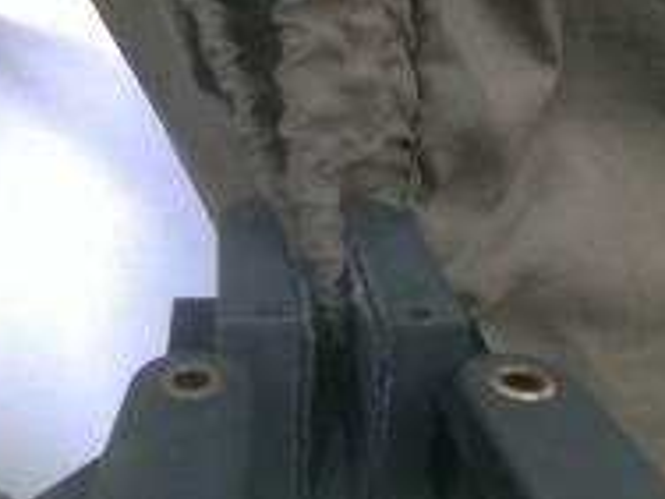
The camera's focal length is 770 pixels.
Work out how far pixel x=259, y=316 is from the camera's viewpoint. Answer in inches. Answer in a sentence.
In this image, the depth of pixel x=259, y=316 is roughly 3.1 inches.

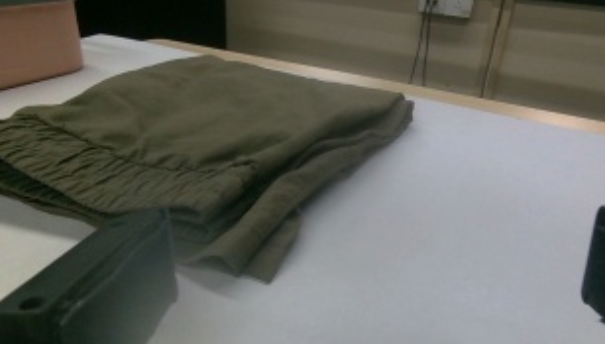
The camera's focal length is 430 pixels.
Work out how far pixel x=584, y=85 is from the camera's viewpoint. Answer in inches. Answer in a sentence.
In this image, the depth of pixel x=584, y=85 is roughly 51.6 inches.

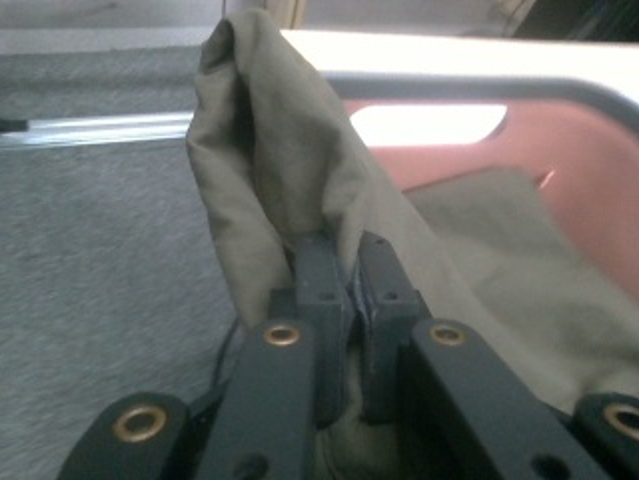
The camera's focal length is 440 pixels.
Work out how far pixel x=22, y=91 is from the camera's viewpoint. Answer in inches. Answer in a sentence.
In this image, the depth of pixel x=22, y=91 is roughly 41.9 inches.

